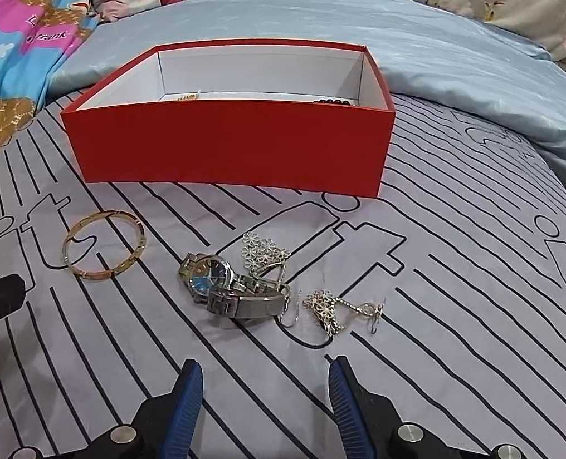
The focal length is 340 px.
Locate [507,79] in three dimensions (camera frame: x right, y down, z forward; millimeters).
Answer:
(378, -270, 457)

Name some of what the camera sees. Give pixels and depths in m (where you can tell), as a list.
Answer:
- steel watch [233,288]: 0.165 m
- pale blue quilt [458,65]: 0.444 m
- silver chain [336,313]

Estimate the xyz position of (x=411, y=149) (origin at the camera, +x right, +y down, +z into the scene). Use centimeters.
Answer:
(11.2, -7.3, 28.3)

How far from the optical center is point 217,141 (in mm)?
214

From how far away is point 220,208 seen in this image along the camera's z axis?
22.0 cm

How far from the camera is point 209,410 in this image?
0.130 metres

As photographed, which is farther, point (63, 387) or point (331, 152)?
point (331, 152)

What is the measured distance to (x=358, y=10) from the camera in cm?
74.3

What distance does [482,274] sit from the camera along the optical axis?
0.185 meters

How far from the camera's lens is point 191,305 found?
0.168 meters

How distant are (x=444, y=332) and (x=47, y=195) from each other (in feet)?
0.990

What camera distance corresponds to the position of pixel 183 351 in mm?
150

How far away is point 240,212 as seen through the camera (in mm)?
217

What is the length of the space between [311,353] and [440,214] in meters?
0.138

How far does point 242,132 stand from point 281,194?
0.163 ft

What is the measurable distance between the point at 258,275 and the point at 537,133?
422 millimetres

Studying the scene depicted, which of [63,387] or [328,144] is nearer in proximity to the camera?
[63,387]

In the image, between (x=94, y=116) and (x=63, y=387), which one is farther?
(x=94, y=116)
